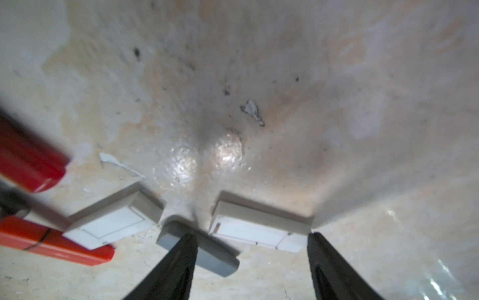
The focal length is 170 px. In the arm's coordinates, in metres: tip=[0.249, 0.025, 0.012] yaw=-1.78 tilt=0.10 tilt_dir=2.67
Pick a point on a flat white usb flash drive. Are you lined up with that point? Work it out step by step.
Flat white usb flash drive: pixel (256, 229)
Where the gripper would land: (245, 240)
Gap right in the image ~ 0.006 m
Gap up in the image ~ 0.010 m
Image right, in the arm's axes = (cos(yaw), sin(yaw)) = (cos(-1.78), sin(-1.78)) = (-0.208, -0.978)
Image up, in the arm's axes = (-sin(yaw), cos(yaw)) = (0.978, -0.208)
Move = gap right * image right + gap up * image up = 0.006 * (-0.208, -0.978) + 0.010 * (0.978, -0.208) = (0.009, -0.008) m
Target = tip + move = (0.249, 0.025) + (0.009, -0.008) = (0.258, 0.017) m
Length of the move = sqrt(0.009**2 + (-0.008)**2) = 0.012 m
Lined up (within 0.02 m)? 0.012 < 0.02, so yes
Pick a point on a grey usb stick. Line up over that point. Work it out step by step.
Grey usb stick: pixel (220, 259)
Where the gripper would land: (245, 240)
Gap right in the image ~ -0.016 m
Gap up in the image ~ -0.021 m
Image right, in the arm's axes = (cos(yaw), sin(yaw)) = (cos(-1.78), sin(-1.78)) = (-0.208, -0.978)
Image up, in the arm's axes = (-sin(yaw), cos(yaw)) = (0.978, -0.208)
Move = gap right * image right + gap up * image up = -0.016 * (-0.208, -0.978) + (-0.021) * (0.978, -0.208) = (-0.017, 0.020) m
Target = tip + move = (0.249, 0.025) + (-0.017, 0.020) = (0.232, 0.045) m
Length of the move = sqrt((-0.017)**2 + 0.020**2) = 0.026 m
Lined up already (within 0.02 m)? 0.026 >= 0.02, so no
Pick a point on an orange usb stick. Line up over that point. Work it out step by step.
Orange usb stick: pixel (51, 240)
Where the gripper would land: (245, 240)
Gap right in the image ~ -0.106 m
Gap up in the image ~ 0.004 m
Image right, in the arm's axes = (cos(yaw), sin(yaw)) = (cos(-1.78), sin(-1.78)) = (-0.208, -0.978)
Image up, in the arm's axes = (-sin(yaw), cos(yaw)) = (0.978, -0.208)
Move = gap right * image right + gap up * image up = -0.106 * (-0.208, -0.978) + 0.004 * (0.978, -0.208) = (0.026, 0.103) m
Target = tip + move = (0.249, 0.025) + (0.026, 0.103) = (0.275, 0.128) m
Length of the move = sqrt(0.026**2 + 0.103**2) = 0.106 m
Lined up already (within 0.02 m)? 0.106 >= 0.02, so no
